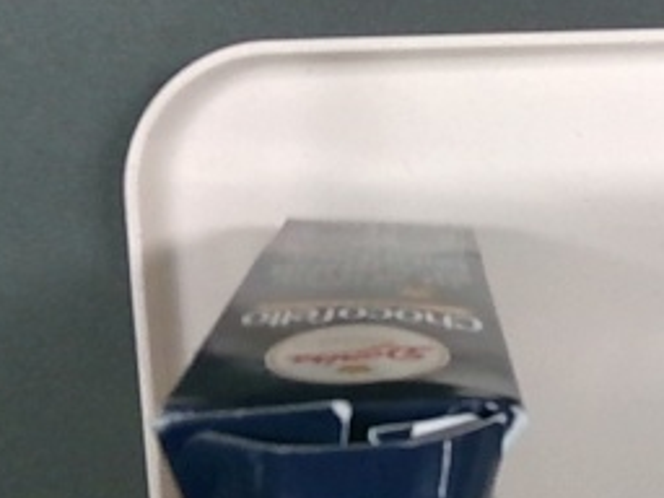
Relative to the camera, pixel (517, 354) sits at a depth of 21.4 centimeters.
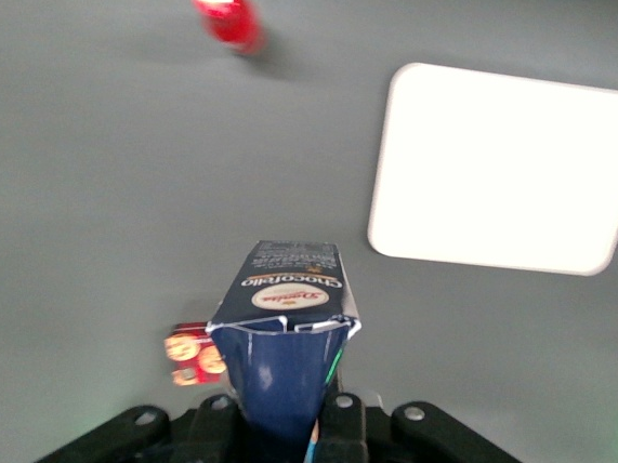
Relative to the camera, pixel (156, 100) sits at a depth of 49.4 centimeters.
